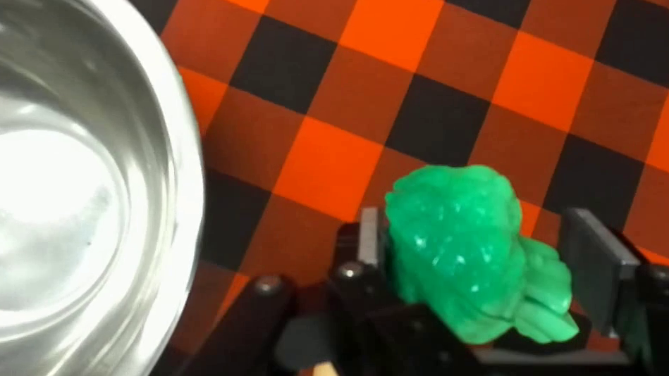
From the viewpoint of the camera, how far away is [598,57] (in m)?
0.253

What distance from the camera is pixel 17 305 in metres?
0.242

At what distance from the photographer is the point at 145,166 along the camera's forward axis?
233mm

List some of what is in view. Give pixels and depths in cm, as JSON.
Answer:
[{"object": "broccoli", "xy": [456, 243], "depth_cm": 13.3}]

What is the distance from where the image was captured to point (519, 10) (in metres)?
0.258

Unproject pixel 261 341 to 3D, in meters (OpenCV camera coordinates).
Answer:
(-0.014, 0.029, 0.100)

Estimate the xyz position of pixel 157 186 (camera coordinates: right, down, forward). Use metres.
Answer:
(-0.074, -0.001, 0.224)

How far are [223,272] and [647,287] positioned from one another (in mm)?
181

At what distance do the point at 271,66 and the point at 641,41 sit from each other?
0.189 meters

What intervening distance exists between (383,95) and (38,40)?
0.490 ft

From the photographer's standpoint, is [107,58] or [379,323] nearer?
[379,323]

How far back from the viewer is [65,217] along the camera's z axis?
24.7cm

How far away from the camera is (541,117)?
0.821 feet

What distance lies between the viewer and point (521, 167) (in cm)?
24.7

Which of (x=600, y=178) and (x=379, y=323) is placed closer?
(x=379, y=323)

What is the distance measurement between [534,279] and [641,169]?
0.142 metres

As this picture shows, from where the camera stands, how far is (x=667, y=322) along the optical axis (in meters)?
0.094
